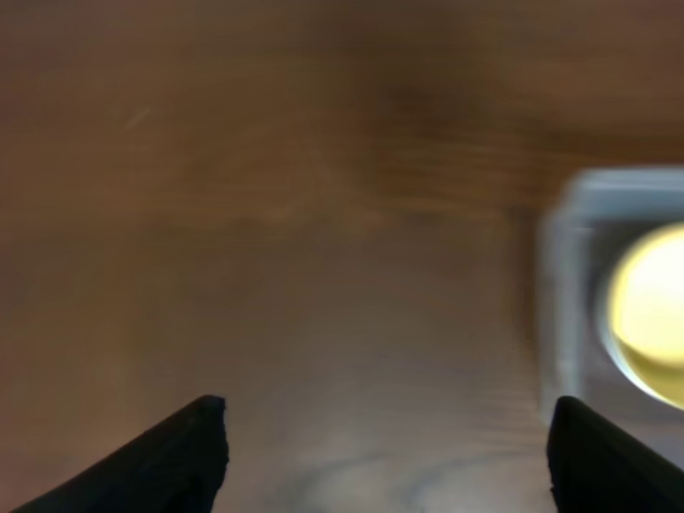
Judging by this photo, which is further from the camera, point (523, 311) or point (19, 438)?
point (19, 438)

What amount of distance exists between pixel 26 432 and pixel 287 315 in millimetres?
230

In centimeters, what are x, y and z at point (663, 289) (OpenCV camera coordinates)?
(24.7, 2.6, 33.4)

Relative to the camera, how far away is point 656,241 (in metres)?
0.283

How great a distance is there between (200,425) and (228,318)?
0.300m

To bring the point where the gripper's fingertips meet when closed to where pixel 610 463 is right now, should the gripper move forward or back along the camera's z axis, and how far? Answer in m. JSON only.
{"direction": "back", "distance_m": 0.029}

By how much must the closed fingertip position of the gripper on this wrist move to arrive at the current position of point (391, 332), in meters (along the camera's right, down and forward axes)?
(0.032, 0.026, 0.268)

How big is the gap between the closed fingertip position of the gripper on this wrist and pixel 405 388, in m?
0.274

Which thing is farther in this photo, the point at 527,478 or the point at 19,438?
the point at 19,438

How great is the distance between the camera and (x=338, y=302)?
1.214 ft

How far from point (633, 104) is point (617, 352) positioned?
20.8cm

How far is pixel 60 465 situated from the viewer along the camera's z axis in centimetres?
38.4

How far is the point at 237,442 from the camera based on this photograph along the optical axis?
36.9cm

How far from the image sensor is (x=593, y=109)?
0.361 meters

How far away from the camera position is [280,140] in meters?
0.389

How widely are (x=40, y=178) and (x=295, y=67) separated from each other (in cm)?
23.6

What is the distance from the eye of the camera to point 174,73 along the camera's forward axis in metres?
0.407

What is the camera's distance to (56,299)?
39.8 cm

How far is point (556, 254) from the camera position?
352mm

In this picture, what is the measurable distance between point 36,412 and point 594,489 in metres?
0.437

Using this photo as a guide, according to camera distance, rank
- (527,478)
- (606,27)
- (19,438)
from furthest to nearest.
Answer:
(19,438) → (606,27) → (527,478)

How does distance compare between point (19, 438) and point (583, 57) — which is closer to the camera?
point (583, 57)

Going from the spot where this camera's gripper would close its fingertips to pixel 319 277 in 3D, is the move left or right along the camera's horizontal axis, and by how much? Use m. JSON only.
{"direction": "left", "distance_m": 0.024}

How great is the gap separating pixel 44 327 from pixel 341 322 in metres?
0.244

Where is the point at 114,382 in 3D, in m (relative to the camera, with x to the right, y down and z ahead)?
(-0.182, 0.101, 0.385)

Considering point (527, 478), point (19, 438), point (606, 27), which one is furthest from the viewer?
point (19, 438)

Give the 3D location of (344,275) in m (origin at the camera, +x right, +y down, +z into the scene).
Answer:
(0.002, 0.015, 0.372)
